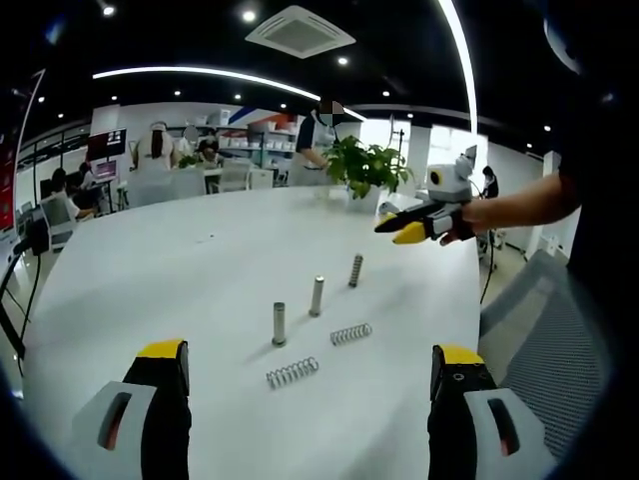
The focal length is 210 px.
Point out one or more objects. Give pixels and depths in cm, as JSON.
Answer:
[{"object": "pins", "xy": [281, 324], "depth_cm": 20.8}]

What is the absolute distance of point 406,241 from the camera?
11.36 inches

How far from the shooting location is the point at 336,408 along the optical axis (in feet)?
0.499

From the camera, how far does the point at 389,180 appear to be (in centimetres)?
83.6

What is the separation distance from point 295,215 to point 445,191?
1.753ft

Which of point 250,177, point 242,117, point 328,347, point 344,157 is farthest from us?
point 242,117

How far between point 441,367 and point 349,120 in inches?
242.70

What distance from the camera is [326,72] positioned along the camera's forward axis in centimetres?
315.5

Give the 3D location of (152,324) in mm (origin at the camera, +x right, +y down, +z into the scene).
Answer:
(-216, 101, 202)

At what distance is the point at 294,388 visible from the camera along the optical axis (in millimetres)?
170

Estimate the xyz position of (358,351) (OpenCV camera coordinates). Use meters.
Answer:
(0.049, 0.121, 0.222)

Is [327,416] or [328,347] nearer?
[327,416]

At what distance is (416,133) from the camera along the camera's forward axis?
4.204 meters

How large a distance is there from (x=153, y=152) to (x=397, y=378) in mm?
2275

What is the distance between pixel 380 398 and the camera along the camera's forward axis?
0.162m

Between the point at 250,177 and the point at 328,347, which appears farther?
the point at 250,177

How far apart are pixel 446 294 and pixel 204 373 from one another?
40.4cm

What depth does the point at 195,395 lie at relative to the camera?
0.454 feet
